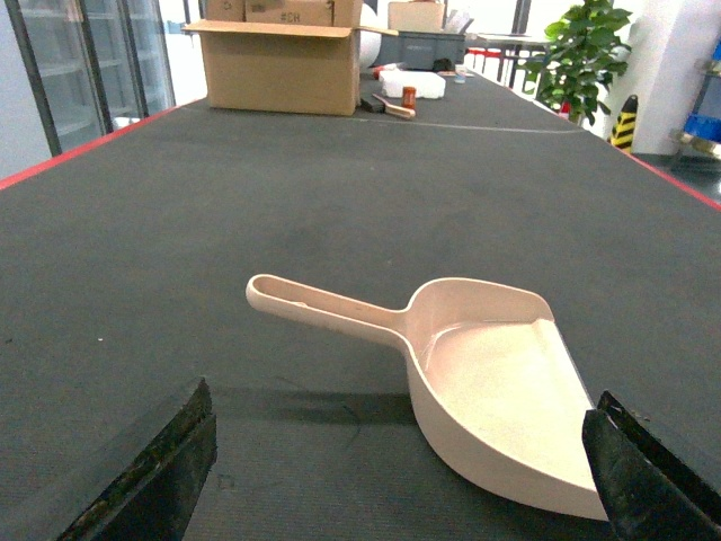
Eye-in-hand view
Question: depth of the desk @ (339, 192)
Answer: 32.2 in

Question: Am I right that point (406, 175) is closer to the camera than point (210, 26), or not? (yes/no)
Answer: yes

Question: In terms of distance from the camera, does point (98, 461) exceed point (168, 369)? (yes/no)
Answer: no

Question: Estimate, in the real 3D scene, the distance from the desk @ (339, 192) to point (373, 392).
Answer: 20.4 in

Question: Quick one: depth of point (288, 234)?
Answer: 25.4 in

Question: how far away is point (651, 250) from the camera in this shot
Answer: 25.3 in

